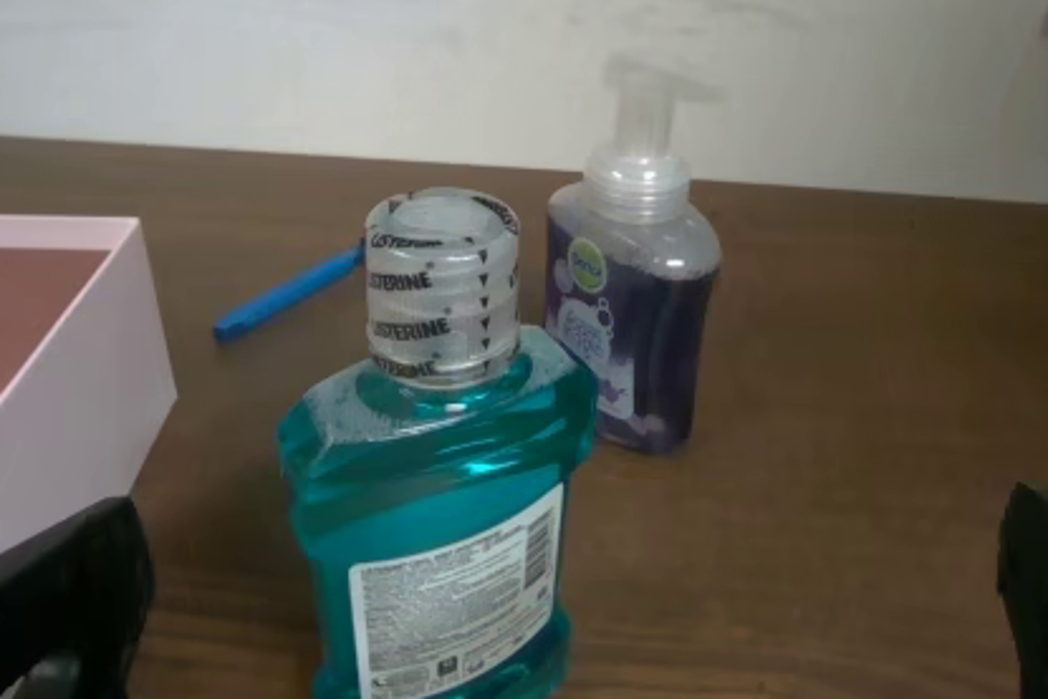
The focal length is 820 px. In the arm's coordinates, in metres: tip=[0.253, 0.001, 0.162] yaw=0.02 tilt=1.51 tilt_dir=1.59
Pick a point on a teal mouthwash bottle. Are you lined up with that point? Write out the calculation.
Teal mouthwash bottle: pixel (435, 437)
Where the gripper would land if it went straight down: below the image
Gap right in the image ≈ -0.021 m
Gap up in the image ≈ 0.066 m
Image right, in the arm's axes = (cos(yaw), sin(yaw)) = (cos(0.02), sin(0.02)) = (1.000, 0.020)
Image up, in the arm's axes = (-sin(yaw), cos(yaw)) = (-0.020, 1.000)
Move = gap right · image right + gap up · image up = -0.021 · (1.000, 0.020) + 0.066 · (-0.020, 1.000) = (-0.022, 0.066) m
Goal = tip + move = (0.253, 0.001) + (-0.022, 0.066) = (0.231, 0.067) m
Length of the move = √((-0.022)² + 0.066²) = 0.070 m
Lined up (within 0.02 m)? 0.070 ≥ 0.02, so no
